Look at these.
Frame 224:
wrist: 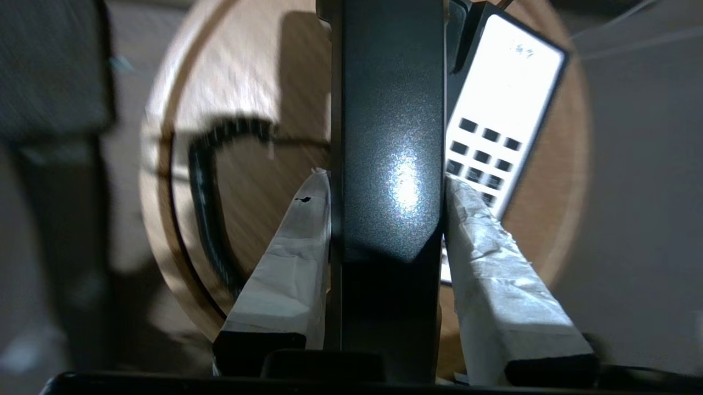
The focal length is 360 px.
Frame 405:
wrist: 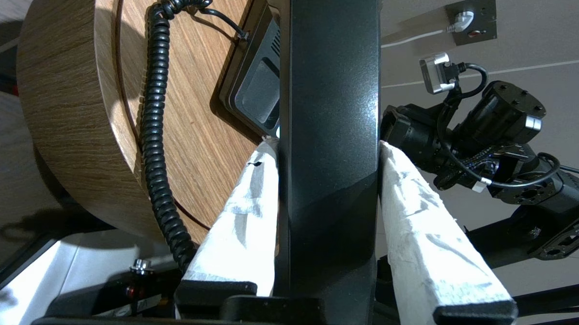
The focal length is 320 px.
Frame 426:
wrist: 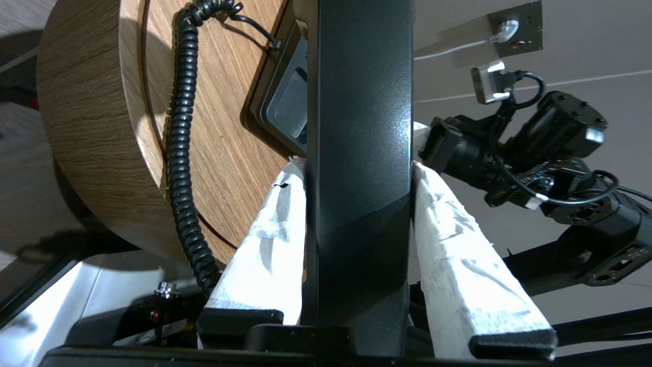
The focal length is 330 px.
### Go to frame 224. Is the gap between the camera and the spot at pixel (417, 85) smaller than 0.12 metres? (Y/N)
Y

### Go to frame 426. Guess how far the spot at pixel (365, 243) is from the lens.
The camera is 0.126 metres from the spot at pixel (365, 243).

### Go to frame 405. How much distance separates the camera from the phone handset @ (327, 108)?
It's 0.095 metres away.

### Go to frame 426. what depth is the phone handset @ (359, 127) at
Looks like 0.125 metres.

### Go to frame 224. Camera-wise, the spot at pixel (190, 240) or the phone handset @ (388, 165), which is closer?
The phone handset @ (388, 165) is nearer.

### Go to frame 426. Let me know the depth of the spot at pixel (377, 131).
The spot at pixel (377, 131) sits about 0.125 metres away.

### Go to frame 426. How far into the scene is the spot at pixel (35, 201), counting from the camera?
0.640 metres.

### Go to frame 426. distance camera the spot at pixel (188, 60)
The depth is 0.251 metres.

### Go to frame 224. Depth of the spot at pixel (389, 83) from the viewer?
Estimated at 0.091 metres.

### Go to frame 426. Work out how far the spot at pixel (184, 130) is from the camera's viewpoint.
About 0.249 metres.

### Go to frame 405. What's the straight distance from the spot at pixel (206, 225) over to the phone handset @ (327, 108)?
Estimated: 0.250 metres.

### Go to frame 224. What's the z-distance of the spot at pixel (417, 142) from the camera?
Close to 0.092 metres.

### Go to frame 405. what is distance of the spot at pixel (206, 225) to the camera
The spot at pixel (206, 225) sits about 0.313 metres away.

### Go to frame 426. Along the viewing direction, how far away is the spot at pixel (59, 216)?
0.672 metres from the camera.

